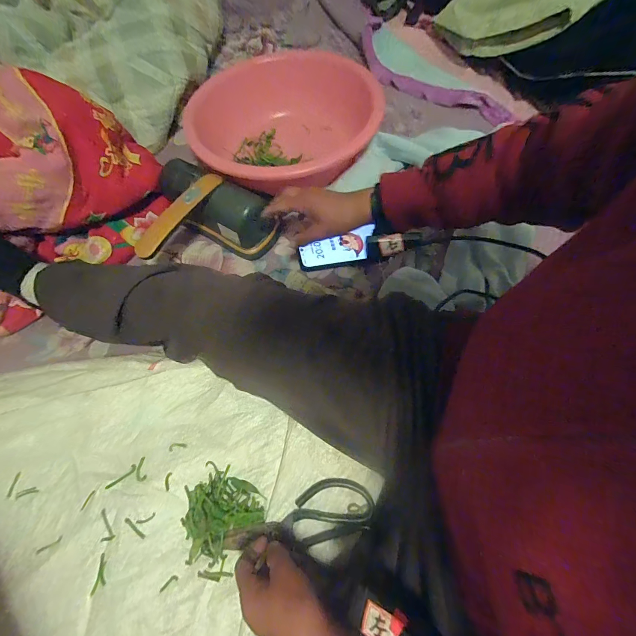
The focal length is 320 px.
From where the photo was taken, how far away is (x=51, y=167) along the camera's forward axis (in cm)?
43.5

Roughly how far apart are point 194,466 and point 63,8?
1050 mm

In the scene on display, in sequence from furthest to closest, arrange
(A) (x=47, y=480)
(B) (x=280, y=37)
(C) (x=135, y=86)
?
(B) (x=280, y=37), (C) (x=135, y=86), (A) (x=47, y=480)

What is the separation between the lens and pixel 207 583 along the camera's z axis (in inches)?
14.65

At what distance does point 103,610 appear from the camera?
36.1cm

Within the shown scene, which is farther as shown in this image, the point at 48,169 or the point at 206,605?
the point at 48,169

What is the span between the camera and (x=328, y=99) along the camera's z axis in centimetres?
65.7

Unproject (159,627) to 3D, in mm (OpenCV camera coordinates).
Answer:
(-175, 343, 357)

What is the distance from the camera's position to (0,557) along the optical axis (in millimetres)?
378

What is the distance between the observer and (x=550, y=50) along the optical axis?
0.67 m

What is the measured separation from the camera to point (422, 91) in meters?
0.75

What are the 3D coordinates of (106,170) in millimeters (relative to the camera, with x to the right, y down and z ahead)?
(-315, -220, 480)

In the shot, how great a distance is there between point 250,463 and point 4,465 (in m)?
0.31

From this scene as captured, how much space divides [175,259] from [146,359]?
19.7 cm

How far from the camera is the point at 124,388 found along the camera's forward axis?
1.460 ft

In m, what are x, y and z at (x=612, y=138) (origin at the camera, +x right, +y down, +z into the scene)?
(0.223, -0.136, 0.243)

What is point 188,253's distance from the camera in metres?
0.55

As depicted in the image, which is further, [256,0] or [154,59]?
[256,0]

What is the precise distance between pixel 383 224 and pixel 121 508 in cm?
48.3

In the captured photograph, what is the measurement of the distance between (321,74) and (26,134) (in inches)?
19.63

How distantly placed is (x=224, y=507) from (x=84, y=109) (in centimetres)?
59.2

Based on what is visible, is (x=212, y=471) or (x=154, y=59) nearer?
(x=212, y=471)

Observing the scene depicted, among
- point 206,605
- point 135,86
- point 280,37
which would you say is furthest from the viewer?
point 280,37
